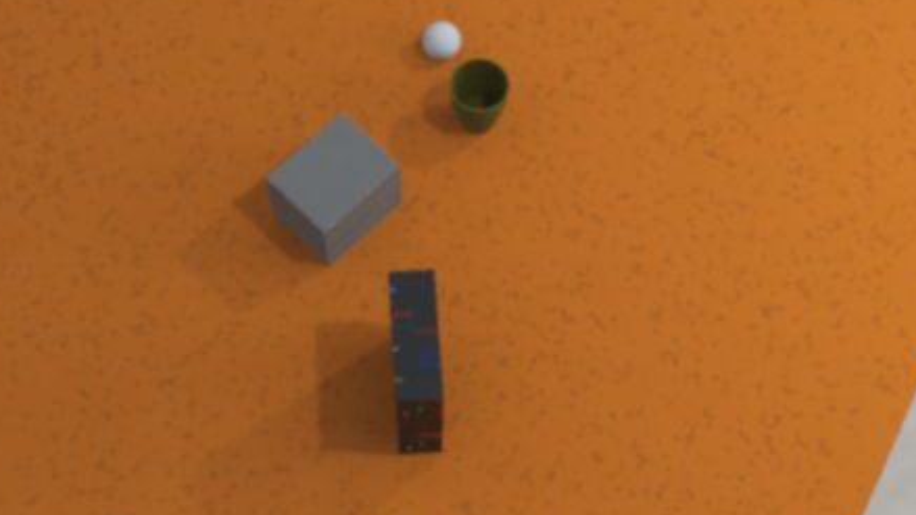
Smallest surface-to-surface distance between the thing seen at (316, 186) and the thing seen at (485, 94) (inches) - 2.8 inches
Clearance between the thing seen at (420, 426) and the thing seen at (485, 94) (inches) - 6.3 inches
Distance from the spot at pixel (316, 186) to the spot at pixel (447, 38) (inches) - 7.0 inches
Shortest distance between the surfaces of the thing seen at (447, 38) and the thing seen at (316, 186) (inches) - 4.0 inches
